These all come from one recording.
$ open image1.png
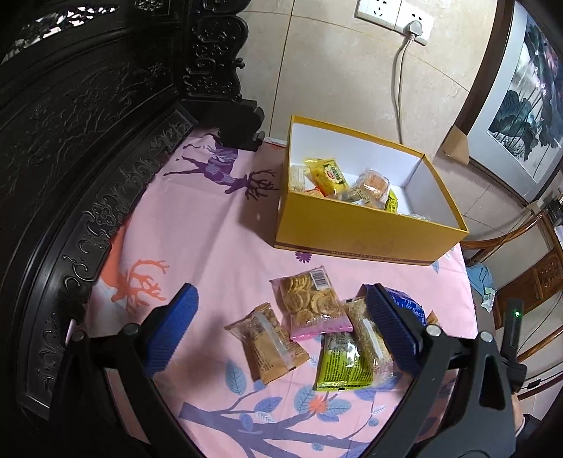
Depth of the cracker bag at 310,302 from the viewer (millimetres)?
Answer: 258 millimeters
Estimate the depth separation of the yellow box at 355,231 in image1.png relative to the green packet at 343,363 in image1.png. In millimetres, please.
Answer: 58 millimeters
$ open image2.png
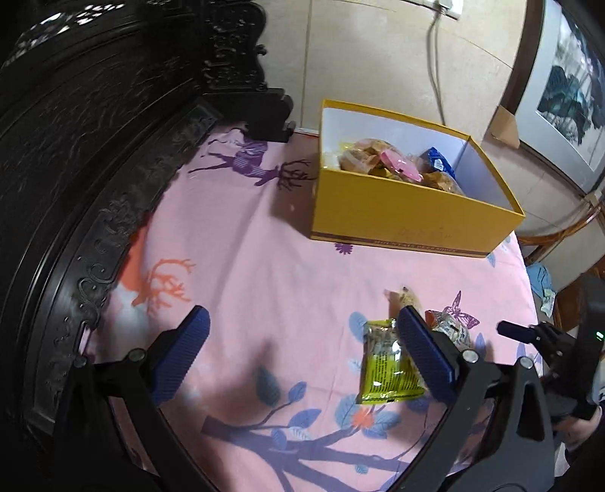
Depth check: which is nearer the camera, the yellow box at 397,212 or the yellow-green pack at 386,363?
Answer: The yellow-green pack
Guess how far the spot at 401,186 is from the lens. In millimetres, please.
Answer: 228 millimeters
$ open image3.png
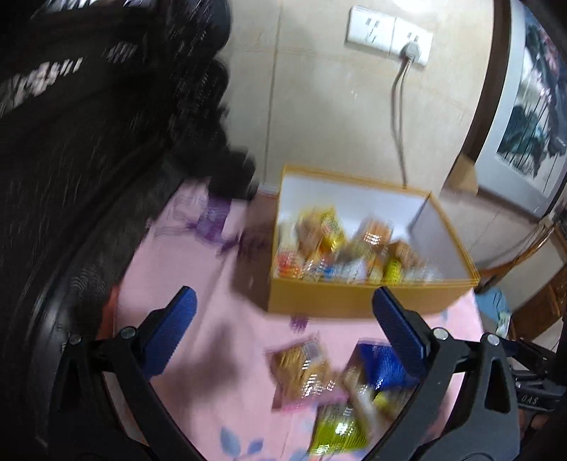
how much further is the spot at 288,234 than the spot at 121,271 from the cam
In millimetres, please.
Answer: 128 millimeters
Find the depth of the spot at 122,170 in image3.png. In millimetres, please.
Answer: 280 millimeters
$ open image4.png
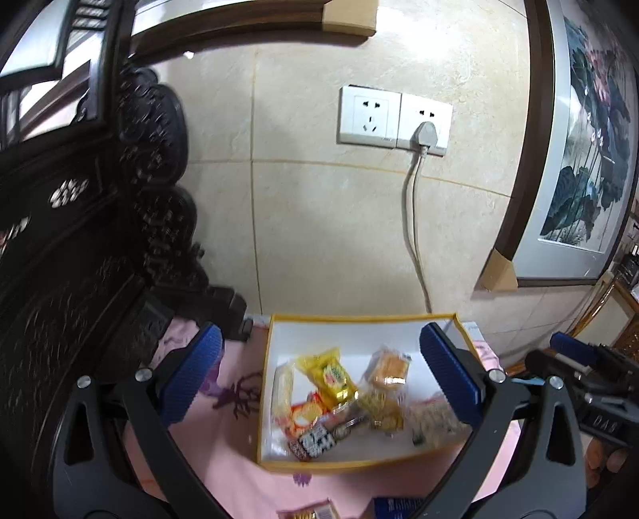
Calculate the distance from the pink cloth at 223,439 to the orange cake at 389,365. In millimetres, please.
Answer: 302 millimeters
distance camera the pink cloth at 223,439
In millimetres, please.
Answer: 274 millimeters
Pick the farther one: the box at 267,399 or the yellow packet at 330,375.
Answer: The yellow packet
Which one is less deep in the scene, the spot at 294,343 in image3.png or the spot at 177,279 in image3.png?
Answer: The spot at 294,343 in image3.png
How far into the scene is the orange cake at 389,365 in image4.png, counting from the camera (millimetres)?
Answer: 380 millimeters
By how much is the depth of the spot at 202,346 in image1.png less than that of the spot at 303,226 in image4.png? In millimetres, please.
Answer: 181 millimeters
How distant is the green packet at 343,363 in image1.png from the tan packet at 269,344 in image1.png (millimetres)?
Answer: 101 millimeters
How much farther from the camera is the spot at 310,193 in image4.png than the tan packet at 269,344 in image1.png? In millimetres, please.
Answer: 156 millimeters
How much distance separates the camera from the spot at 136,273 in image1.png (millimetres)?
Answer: 246 millimeters
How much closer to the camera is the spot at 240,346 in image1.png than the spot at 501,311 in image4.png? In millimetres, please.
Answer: 284 millimeters
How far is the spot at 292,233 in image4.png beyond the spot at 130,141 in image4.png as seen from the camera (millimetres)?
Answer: 173 millimeters
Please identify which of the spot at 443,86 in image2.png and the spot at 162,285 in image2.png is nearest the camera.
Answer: The spot at 162,285 in image2.png
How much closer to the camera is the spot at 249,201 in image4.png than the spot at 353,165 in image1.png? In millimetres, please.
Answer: 73 millimeters
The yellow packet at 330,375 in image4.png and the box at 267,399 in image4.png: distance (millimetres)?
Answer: 126 millimeters
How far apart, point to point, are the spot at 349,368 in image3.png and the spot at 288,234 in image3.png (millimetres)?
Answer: 243 millimeters
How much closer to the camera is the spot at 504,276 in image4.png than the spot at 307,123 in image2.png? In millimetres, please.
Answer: 122 millimeters
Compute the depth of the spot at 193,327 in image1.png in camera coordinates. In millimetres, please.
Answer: 239 millimeters
